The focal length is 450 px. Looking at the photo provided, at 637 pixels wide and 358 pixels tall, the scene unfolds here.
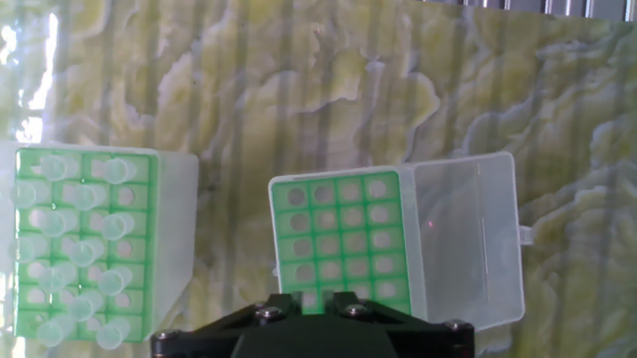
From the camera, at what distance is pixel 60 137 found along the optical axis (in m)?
0.408

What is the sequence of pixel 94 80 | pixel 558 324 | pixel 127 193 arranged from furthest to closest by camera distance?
pixel 558 324
pixel 94 80
pixel 127 193

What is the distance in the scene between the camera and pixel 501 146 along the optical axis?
42.6 cm

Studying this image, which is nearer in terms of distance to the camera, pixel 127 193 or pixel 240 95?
pixel 127 193

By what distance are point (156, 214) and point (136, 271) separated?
3.9 centimetres

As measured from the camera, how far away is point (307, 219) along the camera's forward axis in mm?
287

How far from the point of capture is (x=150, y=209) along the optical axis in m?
0.282

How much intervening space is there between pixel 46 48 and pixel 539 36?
450mm

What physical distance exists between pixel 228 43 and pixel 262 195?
0.467 ft

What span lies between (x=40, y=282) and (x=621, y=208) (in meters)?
0.490

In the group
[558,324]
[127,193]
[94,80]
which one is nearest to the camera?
[127,193]

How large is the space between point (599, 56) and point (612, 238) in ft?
0.571

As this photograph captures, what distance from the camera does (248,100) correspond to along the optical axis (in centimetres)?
41.4

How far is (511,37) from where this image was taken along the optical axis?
1.378ft

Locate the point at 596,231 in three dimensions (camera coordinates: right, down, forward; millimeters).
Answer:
(265, 54, 434)

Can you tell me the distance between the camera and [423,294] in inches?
11.75

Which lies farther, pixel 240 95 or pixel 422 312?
pixel 240 95

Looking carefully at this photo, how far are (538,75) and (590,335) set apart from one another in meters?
0.258

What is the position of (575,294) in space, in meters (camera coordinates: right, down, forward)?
(0.246, 0.116, 0.437)

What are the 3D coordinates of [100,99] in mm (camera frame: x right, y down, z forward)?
(-200, -67, 408)

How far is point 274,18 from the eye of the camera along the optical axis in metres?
0.410

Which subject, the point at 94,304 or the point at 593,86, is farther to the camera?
the point at 593,86

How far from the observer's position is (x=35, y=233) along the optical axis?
0.278m
